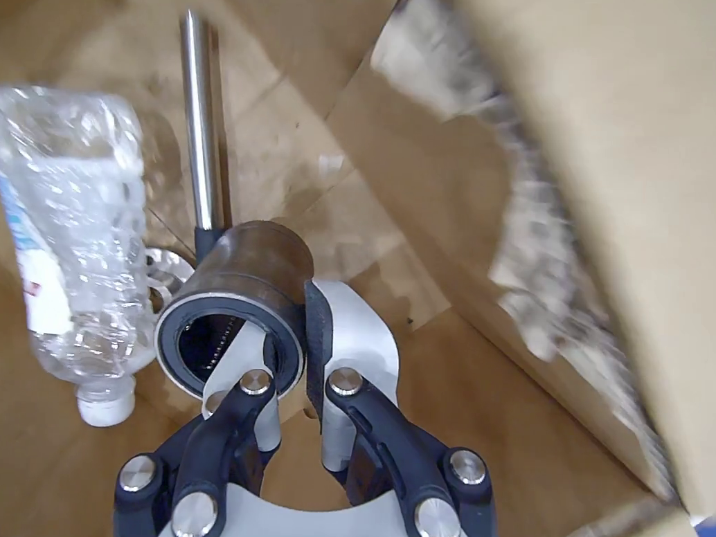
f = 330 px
Input: Down or up: in the picture, where is the bottle at x=65, y=153 compared with the metal rod at x=197, y=34?
Output: Down.
Input: Seen from the wrist camera, is moving the bottle at x=65, y=153 toward the metal rod at x=197, y=34 a move to the right or to the left?
Output: Right.
